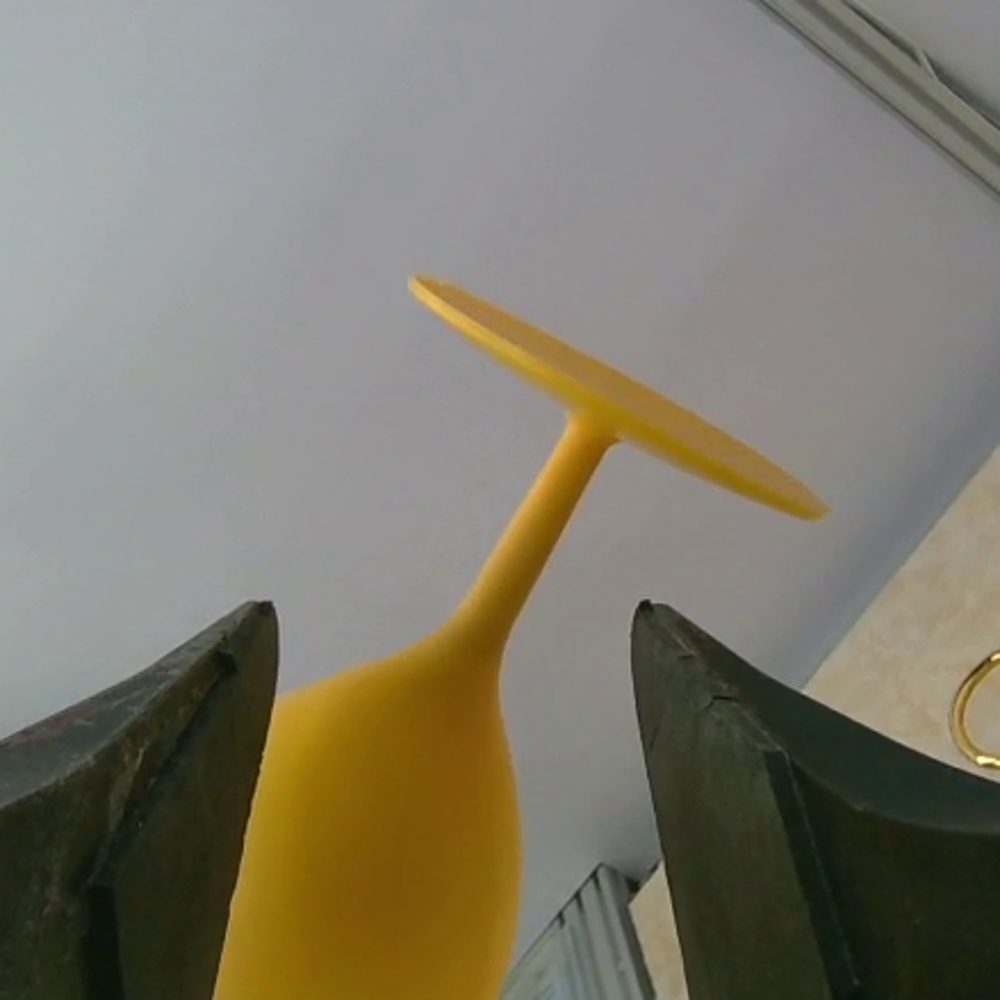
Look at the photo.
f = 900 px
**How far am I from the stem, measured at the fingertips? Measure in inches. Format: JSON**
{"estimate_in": 0.5}

